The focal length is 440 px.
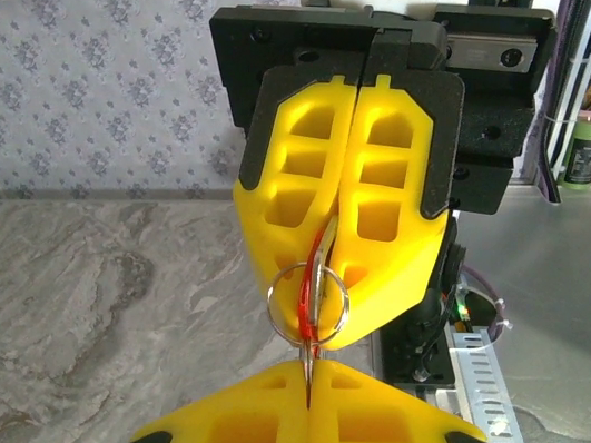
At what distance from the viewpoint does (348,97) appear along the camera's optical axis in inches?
4.38

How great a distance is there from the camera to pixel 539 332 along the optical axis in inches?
18.75

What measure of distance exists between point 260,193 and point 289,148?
14mm

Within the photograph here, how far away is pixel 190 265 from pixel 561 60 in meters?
0.594

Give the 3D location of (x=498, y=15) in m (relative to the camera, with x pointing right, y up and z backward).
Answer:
(0.057, 0.058, -0.122)

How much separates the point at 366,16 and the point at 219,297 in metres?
0.465

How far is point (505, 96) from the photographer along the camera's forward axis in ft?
0.446

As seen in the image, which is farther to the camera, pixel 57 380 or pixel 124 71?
pixel 124 71

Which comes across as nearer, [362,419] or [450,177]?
[362,419]

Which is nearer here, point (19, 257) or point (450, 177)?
point (450, 177)

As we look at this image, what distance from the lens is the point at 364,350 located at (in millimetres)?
472

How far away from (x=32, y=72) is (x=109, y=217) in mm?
273

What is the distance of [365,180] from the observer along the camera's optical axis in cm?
10.8

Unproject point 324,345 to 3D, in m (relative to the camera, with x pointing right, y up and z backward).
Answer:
(0.007, -0.028, -0.098)

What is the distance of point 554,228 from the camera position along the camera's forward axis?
0.623 m

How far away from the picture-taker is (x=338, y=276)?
9.6 centimetres

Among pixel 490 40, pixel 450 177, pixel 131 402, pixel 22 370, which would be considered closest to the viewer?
pixel 450 177

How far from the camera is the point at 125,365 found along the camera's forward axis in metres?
0.474

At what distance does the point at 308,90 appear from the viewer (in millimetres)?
114

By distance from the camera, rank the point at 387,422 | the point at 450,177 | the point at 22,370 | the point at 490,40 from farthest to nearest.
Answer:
the point at 22,370, the point at 490,40, the point at 450,177, the point at 387,422

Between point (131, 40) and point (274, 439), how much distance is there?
0.728 m

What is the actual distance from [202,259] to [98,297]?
0.140 m

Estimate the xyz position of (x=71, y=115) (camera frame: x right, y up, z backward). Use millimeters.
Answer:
(-389, 185, -759)
